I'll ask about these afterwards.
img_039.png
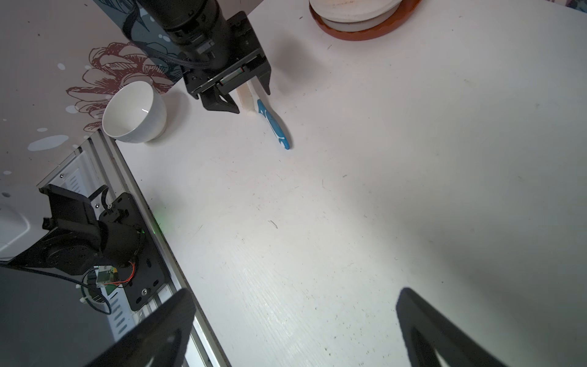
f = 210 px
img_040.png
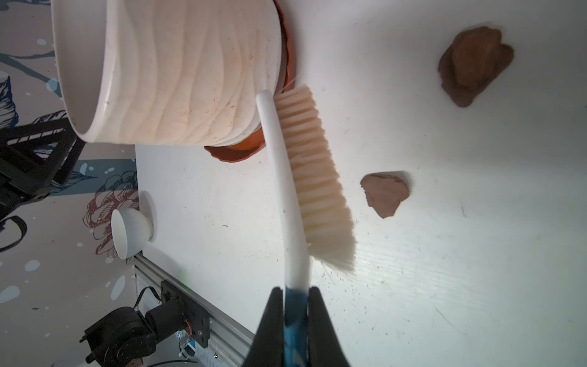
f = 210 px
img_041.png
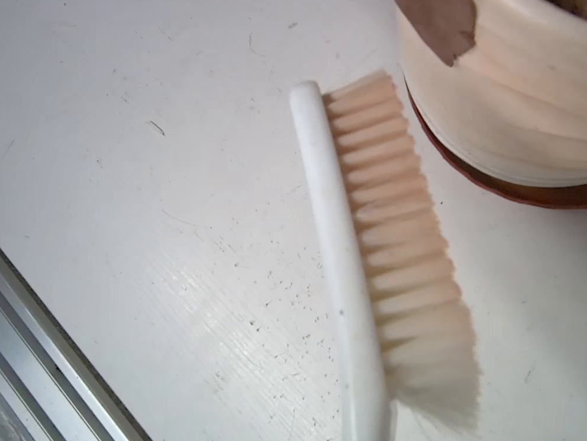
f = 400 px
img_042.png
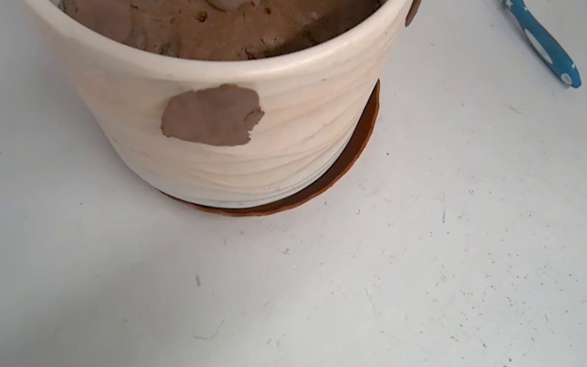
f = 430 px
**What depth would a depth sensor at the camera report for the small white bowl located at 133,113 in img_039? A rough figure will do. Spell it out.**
Forty-three centimetres

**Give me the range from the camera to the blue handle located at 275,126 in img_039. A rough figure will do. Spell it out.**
Thirty-five centimetres

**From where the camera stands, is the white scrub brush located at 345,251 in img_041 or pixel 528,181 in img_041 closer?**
The white scrub brush located at 345,251 in img_041

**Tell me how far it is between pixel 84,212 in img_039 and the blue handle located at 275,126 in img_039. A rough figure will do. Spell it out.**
Thirty centimetres

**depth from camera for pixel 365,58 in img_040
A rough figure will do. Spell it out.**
Twenty centimetres

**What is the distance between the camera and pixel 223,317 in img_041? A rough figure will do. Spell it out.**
Thirty-one centimetres

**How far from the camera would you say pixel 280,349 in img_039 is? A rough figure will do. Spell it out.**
Twenty-seven centimetres

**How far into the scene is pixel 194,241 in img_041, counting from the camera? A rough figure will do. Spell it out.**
Thirty-two centimetres

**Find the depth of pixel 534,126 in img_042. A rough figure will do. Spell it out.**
Thirty-seven centimetres

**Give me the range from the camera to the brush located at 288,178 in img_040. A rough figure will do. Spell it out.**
Nine centimetres

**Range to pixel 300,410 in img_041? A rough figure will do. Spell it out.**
Twenty-eight centimetres

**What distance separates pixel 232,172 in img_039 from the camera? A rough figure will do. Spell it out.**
Thirty-seven centimetres

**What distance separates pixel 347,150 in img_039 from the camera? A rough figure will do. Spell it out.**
Thirty-three centimetres

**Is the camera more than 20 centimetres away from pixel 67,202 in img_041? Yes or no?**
Yes

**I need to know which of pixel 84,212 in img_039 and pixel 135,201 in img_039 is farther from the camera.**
Pixel 135,201 in img_039

